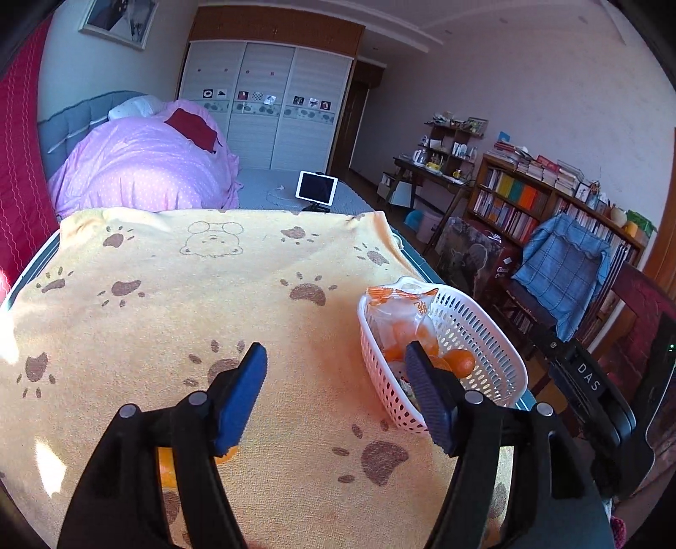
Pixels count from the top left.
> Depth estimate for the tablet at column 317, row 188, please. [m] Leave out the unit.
1.452
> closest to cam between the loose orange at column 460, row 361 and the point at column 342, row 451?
point at column 342, row 451
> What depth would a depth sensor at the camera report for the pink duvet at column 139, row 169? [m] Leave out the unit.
0.704
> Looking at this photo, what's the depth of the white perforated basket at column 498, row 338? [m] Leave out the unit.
0.246
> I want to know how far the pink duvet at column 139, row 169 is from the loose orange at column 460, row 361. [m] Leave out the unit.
1.101
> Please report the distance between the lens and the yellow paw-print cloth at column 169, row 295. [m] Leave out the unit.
0.257
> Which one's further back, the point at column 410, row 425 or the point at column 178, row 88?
point at column 178, row 88
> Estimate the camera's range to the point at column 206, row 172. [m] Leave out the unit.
1.041
